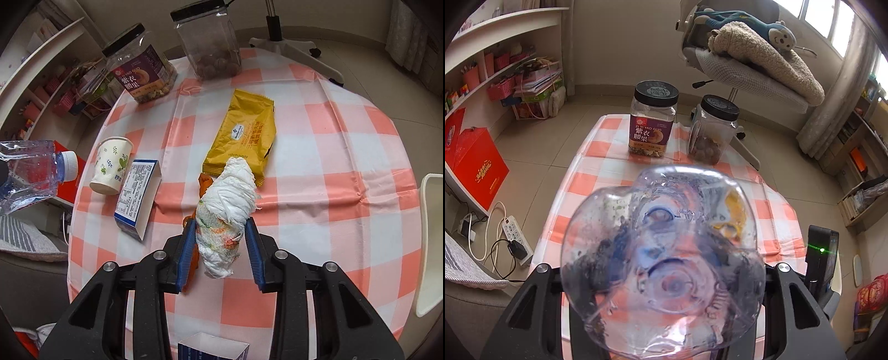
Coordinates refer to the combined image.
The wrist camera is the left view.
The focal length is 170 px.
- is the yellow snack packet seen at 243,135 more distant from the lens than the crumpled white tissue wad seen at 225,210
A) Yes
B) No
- A
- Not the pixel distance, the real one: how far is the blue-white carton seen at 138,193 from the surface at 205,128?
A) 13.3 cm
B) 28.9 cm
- A
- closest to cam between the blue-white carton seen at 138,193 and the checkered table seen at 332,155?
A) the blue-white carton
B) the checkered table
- B
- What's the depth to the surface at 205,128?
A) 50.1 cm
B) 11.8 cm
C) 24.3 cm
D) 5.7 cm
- C
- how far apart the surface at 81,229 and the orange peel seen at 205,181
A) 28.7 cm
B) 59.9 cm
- A
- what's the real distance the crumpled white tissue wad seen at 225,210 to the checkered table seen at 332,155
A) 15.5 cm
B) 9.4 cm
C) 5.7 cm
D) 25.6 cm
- A
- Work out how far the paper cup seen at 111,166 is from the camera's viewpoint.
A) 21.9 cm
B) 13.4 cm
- A
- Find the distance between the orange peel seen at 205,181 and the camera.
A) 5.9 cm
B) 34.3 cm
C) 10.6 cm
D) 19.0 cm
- D
